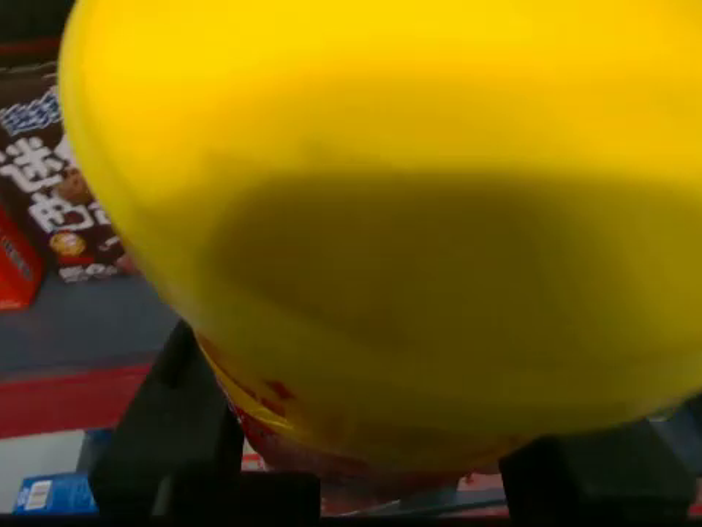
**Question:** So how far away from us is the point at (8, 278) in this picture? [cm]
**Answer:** I'd estimate 30.4 cm.

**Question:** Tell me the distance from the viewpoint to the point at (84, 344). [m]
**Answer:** Approximately 0.297 m.

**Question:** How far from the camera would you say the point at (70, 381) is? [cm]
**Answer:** Around 28.2 cm.

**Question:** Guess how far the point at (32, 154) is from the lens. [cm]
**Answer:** Estimated at 26.4 cm.

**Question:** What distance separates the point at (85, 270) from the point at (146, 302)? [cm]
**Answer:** Just about 5.1 cm.

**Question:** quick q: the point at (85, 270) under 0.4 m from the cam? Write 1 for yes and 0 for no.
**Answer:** 1

